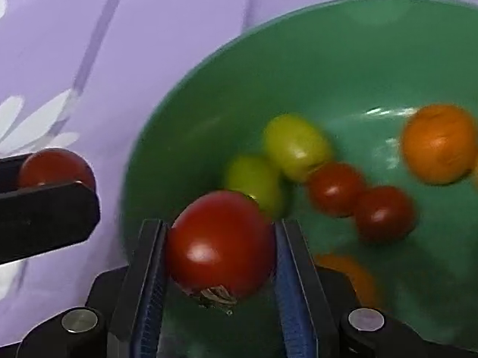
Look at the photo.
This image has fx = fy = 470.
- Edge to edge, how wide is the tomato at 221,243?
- 2.7 centimetres
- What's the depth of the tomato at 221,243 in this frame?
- 10.6 centimetres
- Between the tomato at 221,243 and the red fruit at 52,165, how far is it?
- 6.2 centimetres
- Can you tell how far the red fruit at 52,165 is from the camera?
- 13.8 centimetres
